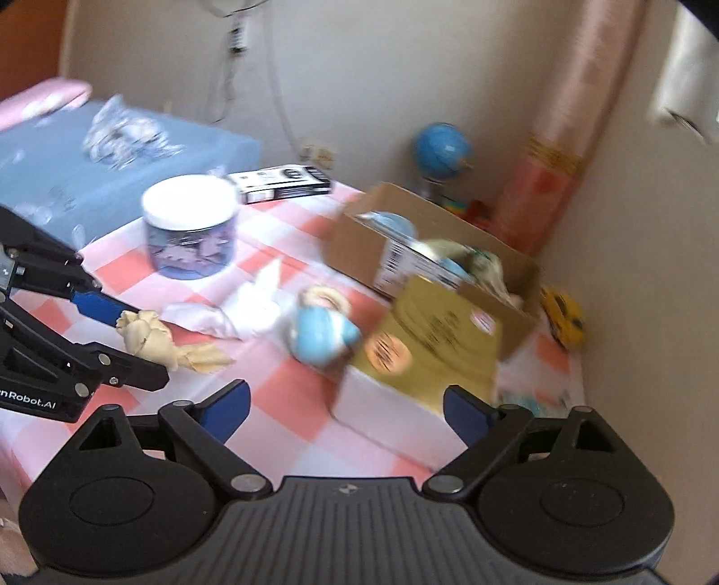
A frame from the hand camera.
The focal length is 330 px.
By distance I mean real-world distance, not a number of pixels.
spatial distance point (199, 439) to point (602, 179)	78cm.
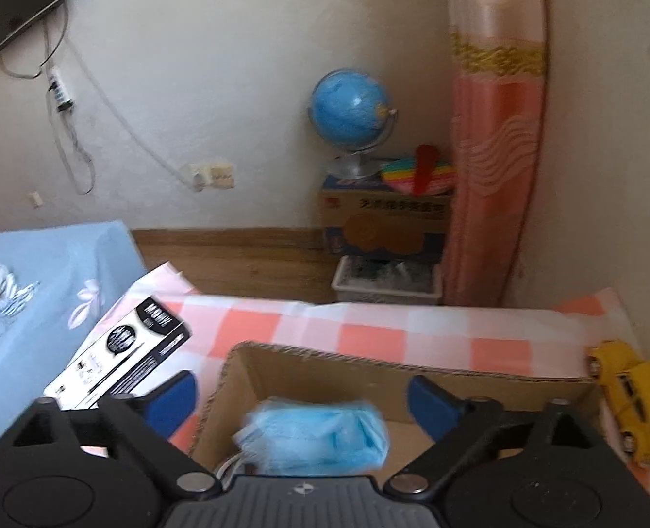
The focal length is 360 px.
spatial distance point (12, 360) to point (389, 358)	64cm.
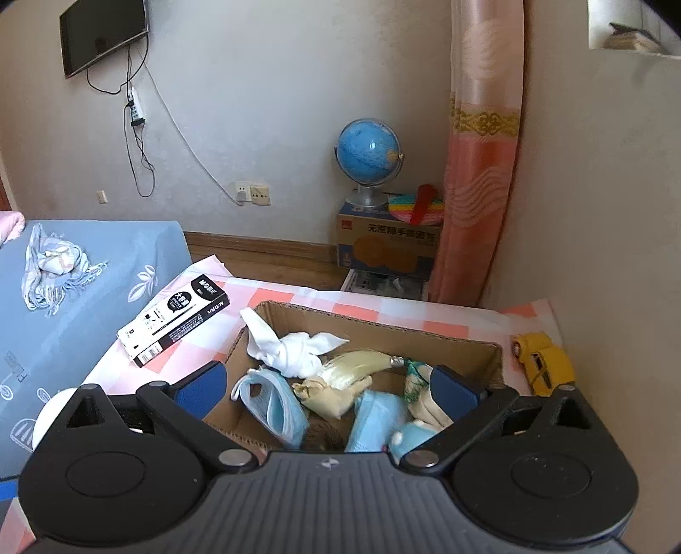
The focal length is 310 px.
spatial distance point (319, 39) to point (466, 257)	85cm.
